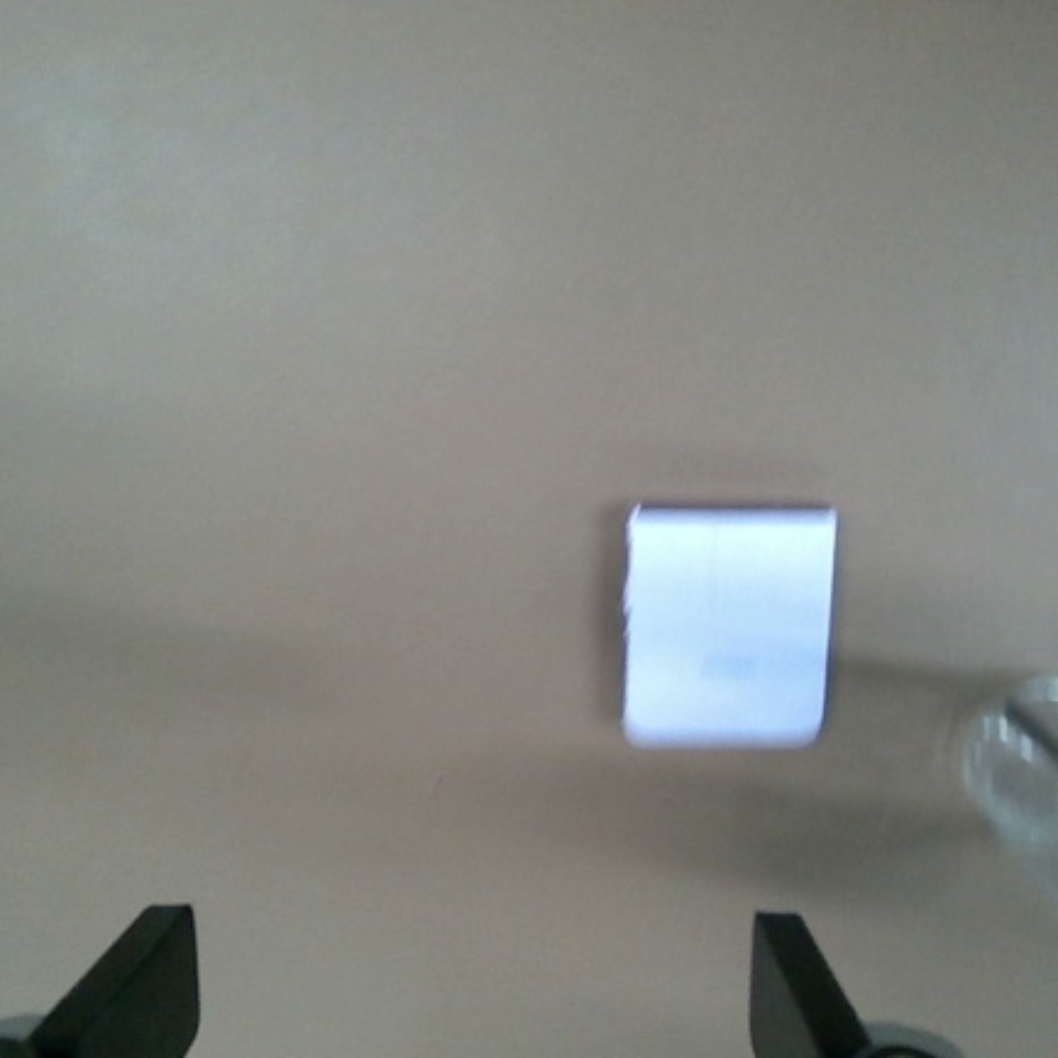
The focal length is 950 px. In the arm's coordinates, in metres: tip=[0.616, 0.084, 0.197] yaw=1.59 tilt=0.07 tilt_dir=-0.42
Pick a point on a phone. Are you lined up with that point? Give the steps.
Phone: pixel (731, 629)
Going straight down, the gripper lands at: (528, 651)
Error right in the picture ≈ 0.075 m
Error up in the picture ≈ 0.012 m
Picture right, in the arm's axes = (cos(yaw), sin(yaw)) = (cos(1.59), sin(1.59)) = (-0.019, 1.000)
Picture up, in the arm's axes = (-sin(yaw), cos(yaw)) = (-1.000, -0.019)
Move = error right · picture right + error up · picture up = 0.075 · (-0.019, 1.000) + 0.012 · (-1.000, -0.019) = (-0.013, 0.075) m
New position = tip + move = (0.616, 0.084) + (-0.013, 0.075) = (0.603, 0.159) m
Distance to move = √((-0.013)² + 0.075²) = 0.076 m
Lined up (within 0.02 m)? 0.076 ≥ 0.02, so no
